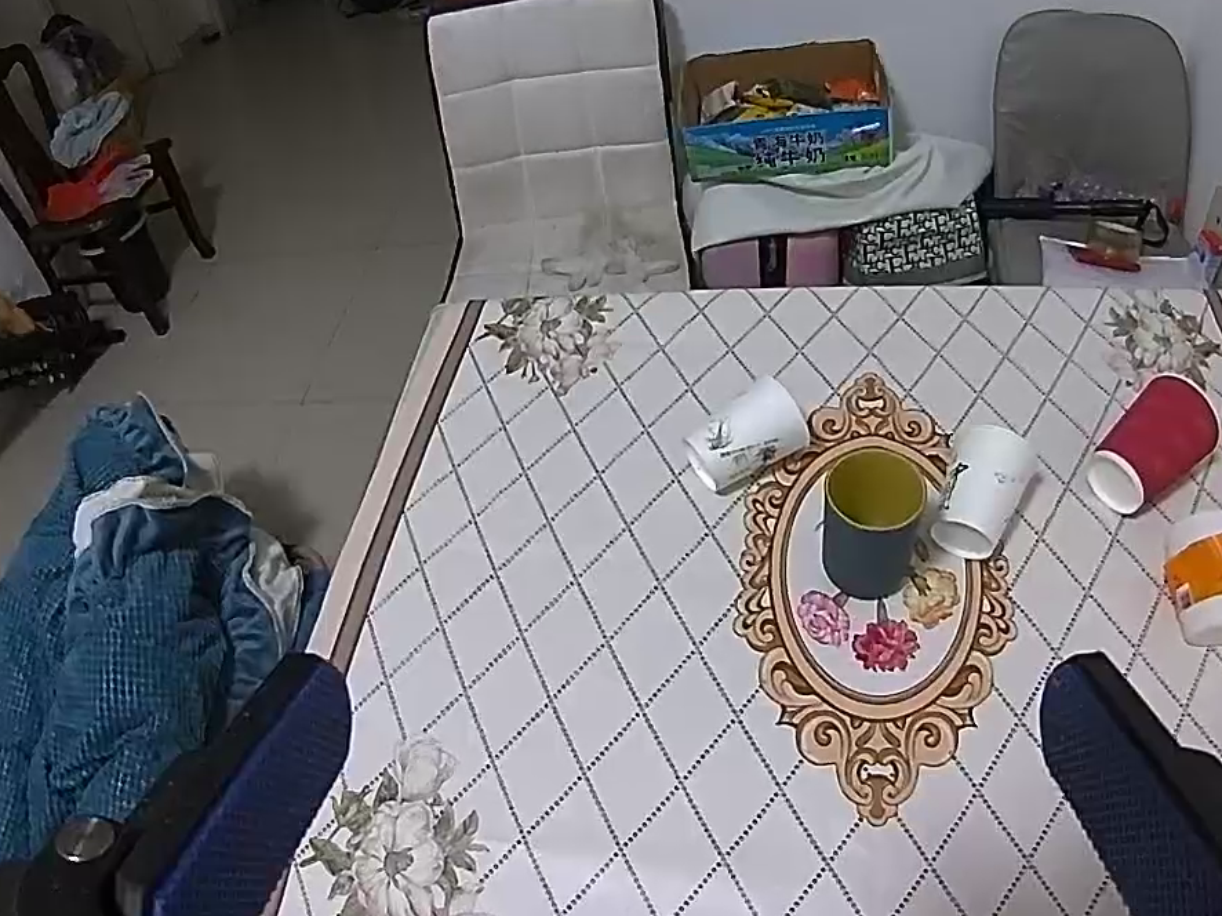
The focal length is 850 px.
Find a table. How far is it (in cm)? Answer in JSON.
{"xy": [618, 855], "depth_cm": 51.1}
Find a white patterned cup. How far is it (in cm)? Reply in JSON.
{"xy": [749, 432], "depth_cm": 68.9}
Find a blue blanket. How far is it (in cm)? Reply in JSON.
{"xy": [80, 649], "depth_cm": 83.0}
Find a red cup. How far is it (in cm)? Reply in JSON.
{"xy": [1156, 439], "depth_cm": 63.0}
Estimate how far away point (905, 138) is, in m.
1.36
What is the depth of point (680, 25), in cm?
129.2
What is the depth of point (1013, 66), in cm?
126.5
